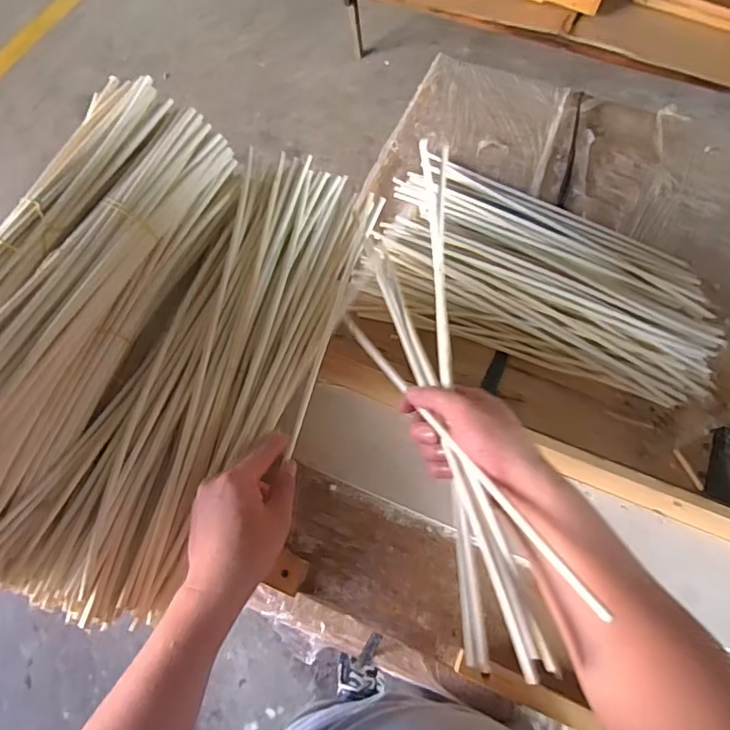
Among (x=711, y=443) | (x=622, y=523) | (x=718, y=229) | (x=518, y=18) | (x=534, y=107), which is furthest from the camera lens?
(x=518, y=18)

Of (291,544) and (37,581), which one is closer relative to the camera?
(37,581)

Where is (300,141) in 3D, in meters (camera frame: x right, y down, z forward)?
(-0.223, -0.778, 1.871)

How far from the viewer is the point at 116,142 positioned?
514 mm

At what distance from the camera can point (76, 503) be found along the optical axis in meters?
0.48

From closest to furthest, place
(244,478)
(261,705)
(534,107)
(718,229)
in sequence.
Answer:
(244,478) < (718,229) < (534,107) < (261,705)

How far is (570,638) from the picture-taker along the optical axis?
37.9 cm

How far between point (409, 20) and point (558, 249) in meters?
1.94

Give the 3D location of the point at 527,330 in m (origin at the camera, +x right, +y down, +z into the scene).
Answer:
(0.222, -0.047, 0.734)

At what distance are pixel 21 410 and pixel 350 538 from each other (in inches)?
12.68

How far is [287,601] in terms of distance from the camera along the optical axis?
0.64 m

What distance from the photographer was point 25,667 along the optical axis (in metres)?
1.31

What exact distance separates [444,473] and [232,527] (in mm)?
181

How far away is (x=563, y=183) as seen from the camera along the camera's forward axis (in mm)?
893

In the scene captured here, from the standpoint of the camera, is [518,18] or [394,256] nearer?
[394,256]

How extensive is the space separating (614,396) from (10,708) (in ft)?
5.00

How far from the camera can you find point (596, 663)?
0.36 meters

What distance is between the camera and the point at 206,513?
16.96 inches

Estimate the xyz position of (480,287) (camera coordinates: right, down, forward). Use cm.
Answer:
(16.3, -10.9, 75.3)

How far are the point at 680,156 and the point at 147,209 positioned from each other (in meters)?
0.88

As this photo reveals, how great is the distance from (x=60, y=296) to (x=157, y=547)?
0.24 m

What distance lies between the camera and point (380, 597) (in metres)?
0.53

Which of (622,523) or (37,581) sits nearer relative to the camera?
(37,581)
